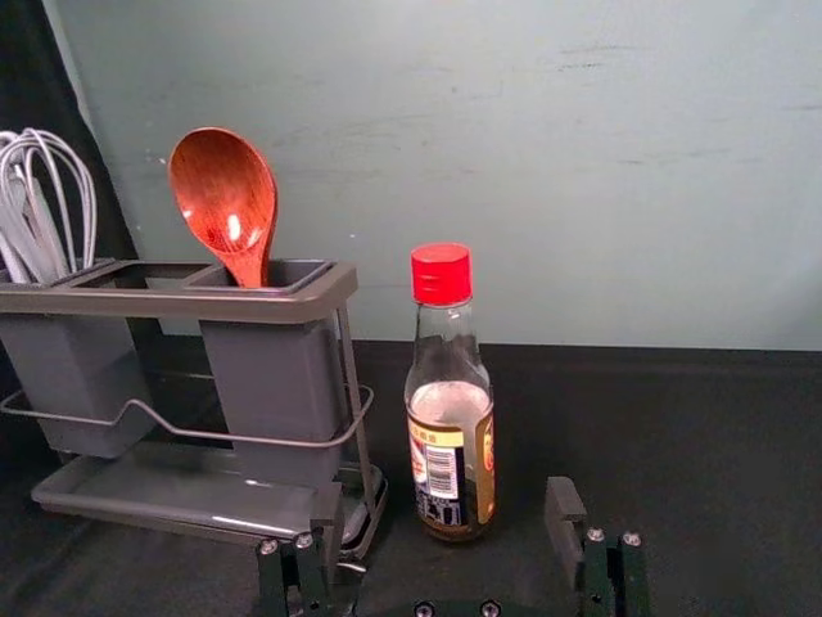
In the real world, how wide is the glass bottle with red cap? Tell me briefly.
My estimate is 0.045 m.
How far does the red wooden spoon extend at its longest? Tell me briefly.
About 0.081 m, I think.
